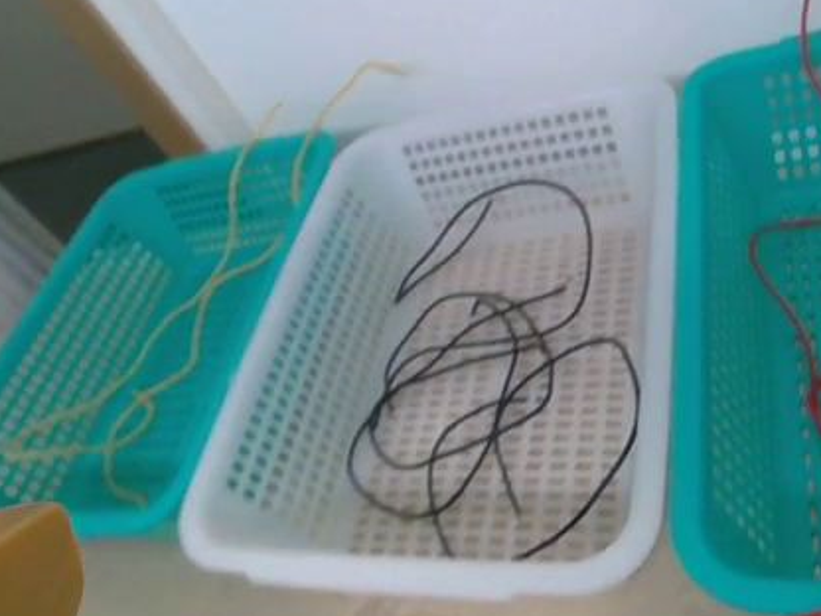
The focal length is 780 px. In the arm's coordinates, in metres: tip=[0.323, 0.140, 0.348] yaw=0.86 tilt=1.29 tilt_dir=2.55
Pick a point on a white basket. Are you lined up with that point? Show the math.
White basket: at (273, 510)
Going straight down, the gripper lands: below the image
Offset right in the image ≈ -0.239 m
Offset up in the image ≈ 0.186 m
Image right, in the arm's axes = (cos(yaw), sin(yaw)) = (cos(0.86), sin(0.86)) = (0.652, 0.758)
Image up, in the arm's axes = (-sin(yaw), cos(yaw)) = (-0.758, 0.652)
Move = offset right × image right + offset up × image up = -0.239 × (0.652, 0.758) + 0.186 × (-0.758, 0.652) = (-0.297, -0.060) m
New position = tip + move = (0.323, 0.140) + (-0.297, -0.060) = (0.026, 0.080) m
Distance to move = √((-0.297)² + (-0.060)²) = 0.303 m
Lined up (within 0.02 m)? 0.303 ≥ 0.02, so no
